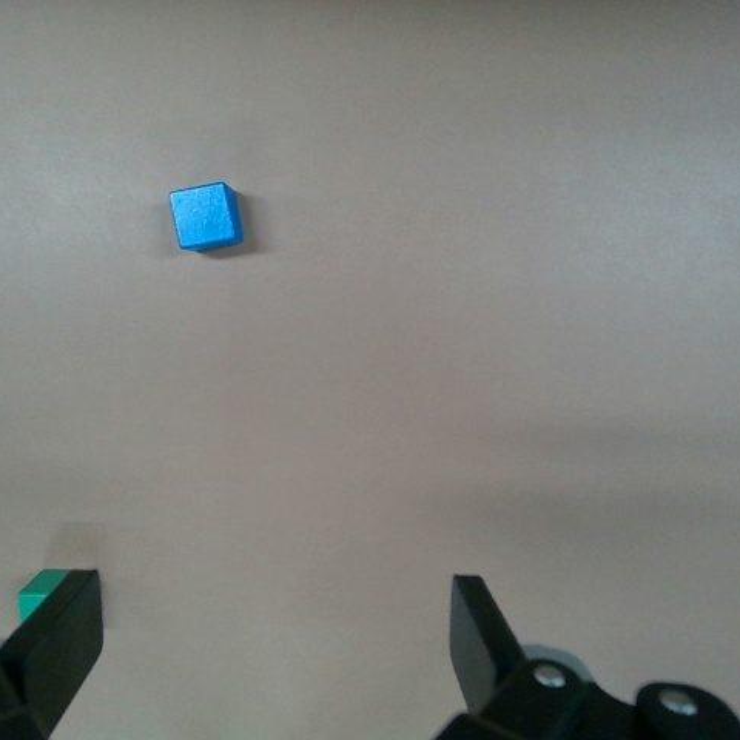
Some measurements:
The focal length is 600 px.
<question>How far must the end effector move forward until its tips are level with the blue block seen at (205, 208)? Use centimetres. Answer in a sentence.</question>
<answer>It's 36.4 centimetres.</answer>
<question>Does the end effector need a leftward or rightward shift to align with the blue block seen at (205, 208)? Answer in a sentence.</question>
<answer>For the blue block seen at (205, 208), it's left.</answer>
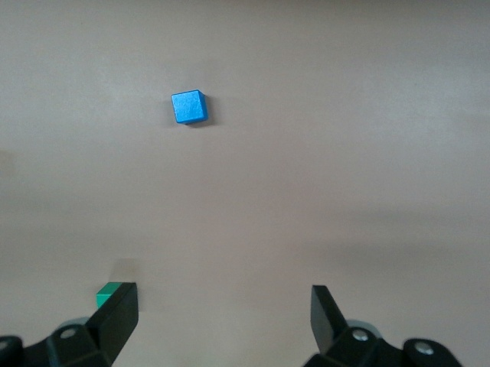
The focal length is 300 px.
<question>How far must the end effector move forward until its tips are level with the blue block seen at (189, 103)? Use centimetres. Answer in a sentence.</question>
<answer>It's 36.3 centimetres.</answer>
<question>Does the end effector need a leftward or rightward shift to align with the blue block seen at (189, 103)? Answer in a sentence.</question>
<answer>For the blue block seen at (189, 103), it's left.</answer>
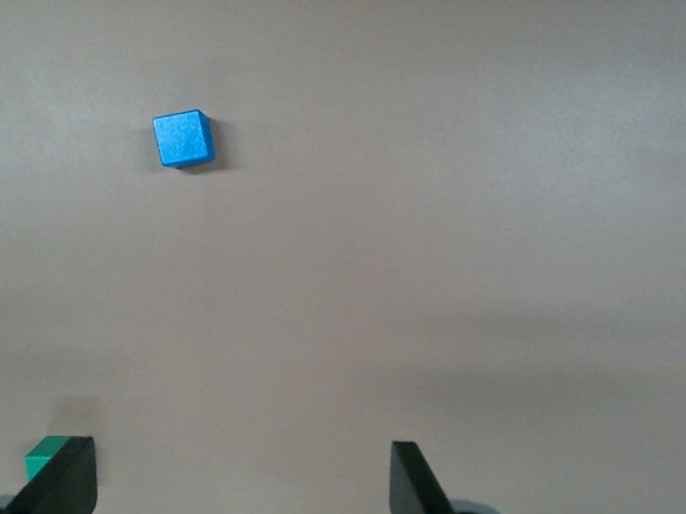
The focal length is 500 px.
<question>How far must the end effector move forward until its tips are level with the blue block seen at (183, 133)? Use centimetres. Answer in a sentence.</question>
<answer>It's 36.3 centimetres.</answer>
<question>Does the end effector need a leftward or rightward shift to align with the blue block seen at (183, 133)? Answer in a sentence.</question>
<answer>For the blue block seen at (183, 133), it's left.</answer>
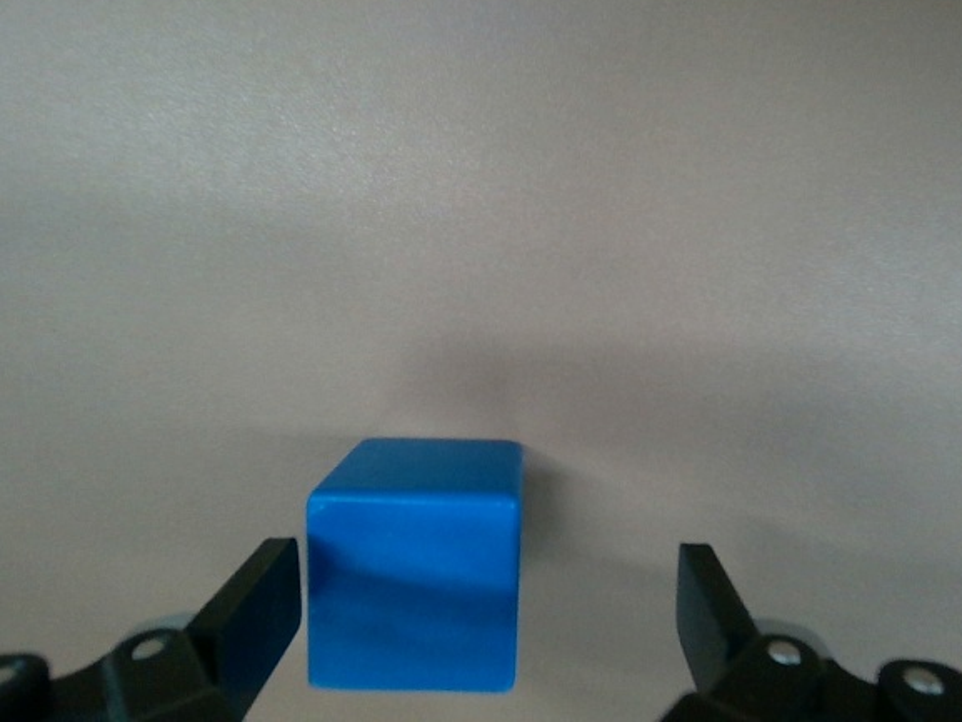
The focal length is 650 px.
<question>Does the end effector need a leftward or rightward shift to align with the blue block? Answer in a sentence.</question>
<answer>For the blue block, it's left.</answer>
